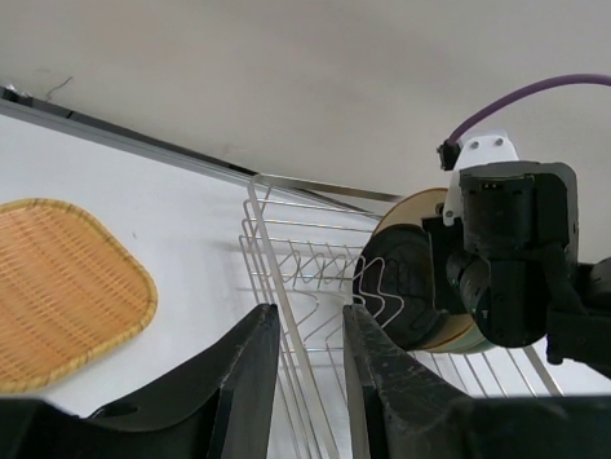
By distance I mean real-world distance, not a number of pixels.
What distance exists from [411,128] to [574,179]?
17.86 inches

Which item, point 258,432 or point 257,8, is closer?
point 258,432

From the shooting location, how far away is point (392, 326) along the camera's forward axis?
57.2cm

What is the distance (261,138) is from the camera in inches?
29.68

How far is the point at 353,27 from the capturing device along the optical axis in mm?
656

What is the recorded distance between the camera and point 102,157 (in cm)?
67.5

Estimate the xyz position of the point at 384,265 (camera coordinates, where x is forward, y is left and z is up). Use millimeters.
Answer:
(606, -95, -44)

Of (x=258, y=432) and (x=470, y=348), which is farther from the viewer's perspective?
(x=470, y=348)

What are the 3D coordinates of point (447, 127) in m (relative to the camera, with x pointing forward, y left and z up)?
(0.761, -0.215, 0.153)

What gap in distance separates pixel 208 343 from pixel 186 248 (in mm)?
135

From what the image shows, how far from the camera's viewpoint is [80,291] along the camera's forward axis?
0.506 meters

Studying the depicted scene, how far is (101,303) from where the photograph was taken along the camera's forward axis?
1.659 ft

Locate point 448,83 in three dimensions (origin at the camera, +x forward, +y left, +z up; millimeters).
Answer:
(715, -203, 206)

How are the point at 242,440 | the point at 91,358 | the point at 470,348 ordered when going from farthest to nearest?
1. the point at 470,348
2. the point at 91,358
3. the point at 242,440

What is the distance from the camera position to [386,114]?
2.432ft

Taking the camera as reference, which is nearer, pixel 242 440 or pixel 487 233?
pixel 242 440

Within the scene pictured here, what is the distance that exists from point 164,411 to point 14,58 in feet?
2.354

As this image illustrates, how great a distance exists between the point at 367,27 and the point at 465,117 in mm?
206

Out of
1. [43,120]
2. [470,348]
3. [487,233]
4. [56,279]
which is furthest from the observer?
[43,120]

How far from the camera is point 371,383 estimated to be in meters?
0.085

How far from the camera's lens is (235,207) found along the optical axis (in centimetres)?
71.3

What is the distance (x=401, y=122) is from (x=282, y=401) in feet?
1.452

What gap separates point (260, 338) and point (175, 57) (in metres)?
0.624
